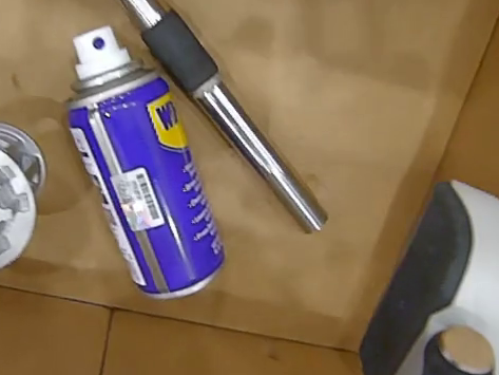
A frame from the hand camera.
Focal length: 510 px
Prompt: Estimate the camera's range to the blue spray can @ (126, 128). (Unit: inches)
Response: Approximately 8.2in.

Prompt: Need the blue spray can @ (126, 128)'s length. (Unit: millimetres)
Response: Approximately 122mm.

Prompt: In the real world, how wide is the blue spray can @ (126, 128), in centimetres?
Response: Approximately 4.3cm.

